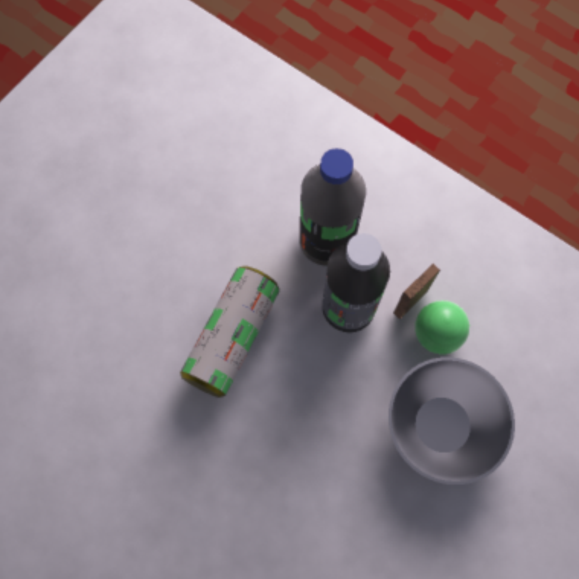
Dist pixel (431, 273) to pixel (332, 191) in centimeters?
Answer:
14
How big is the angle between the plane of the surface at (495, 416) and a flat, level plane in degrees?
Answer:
55
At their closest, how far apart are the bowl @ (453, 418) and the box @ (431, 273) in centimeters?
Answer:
6
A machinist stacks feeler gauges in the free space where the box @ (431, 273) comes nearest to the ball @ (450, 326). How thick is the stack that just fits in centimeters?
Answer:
1
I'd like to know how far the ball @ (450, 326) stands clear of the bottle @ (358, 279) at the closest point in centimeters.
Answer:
4
